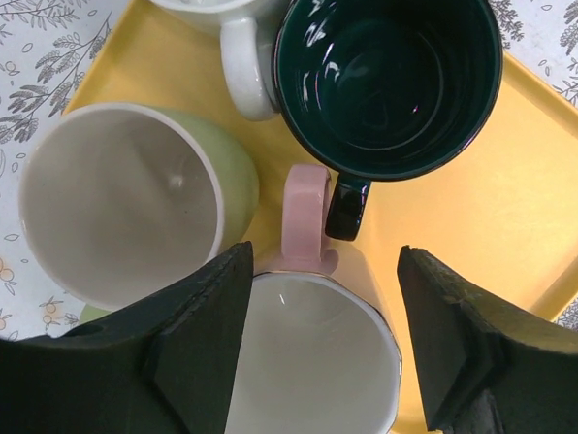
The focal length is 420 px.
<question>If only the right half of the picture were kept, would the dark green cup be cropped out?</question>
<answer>no</answer>
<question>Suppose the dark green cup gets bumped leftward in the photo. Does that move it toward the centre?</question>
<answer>yes</answer>
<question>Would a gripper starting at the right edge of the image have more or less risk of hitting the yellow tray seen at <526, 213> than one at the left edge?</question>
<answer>more</answer>
